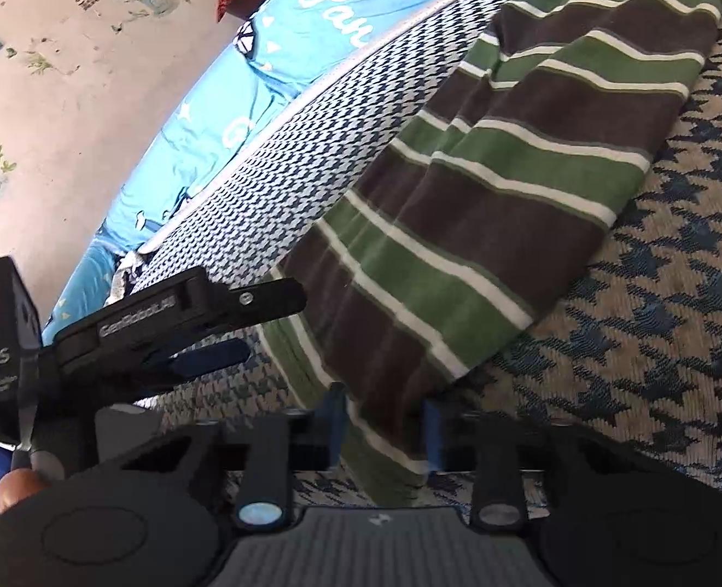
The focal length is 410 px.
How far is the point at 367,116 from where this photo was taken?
1.240 feet

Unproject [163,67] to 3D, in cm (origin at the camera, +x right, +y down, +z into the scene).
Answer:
(-93.0, -105.2, 152.7)

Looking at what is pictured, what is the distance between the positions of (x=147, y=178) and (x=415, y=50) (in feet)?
2.270

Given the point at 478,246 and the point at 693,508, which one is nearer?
the point at 693,508

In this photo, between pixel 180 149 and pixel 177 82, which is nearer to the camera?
pixel 180 149

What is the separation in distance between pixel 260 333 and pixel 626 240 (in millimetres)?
227

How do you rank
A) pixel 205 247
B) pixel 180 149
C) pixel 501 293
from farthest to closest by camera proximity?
pixel 180 149, pixel 205 247, pixel 501 293

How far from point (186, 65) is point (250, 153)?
1.415 metres

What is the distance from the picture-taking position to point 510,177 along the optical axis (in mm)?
173

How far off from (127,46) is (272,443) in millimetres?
2064

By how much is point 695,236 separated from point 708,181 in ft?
0.082

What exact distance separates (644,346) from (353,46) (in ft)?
1.870

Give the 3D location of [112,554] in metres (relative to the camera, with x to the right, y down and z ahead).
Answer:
(-0.036, 0.036, 0.041)

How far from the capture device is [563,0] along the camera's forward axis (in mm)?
199

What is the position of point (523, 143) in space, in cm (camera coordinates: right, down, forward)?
(7.7, -7.2, 17.4)

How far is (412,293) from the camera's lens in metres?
0.184

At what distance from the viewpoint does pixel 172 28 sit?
154.4 centimetres

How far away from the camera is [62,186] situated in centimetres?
125.1

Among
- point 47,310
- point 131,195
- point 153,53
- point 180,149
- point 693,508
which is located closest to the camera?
point 693,508

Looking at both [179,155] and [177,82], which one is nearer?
[179,155]

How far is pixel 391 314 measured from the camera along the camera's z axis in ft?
0.610

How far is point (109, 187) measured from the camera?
1381 millimetres

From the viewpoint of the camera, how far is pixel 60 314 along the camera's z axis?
81.2cm
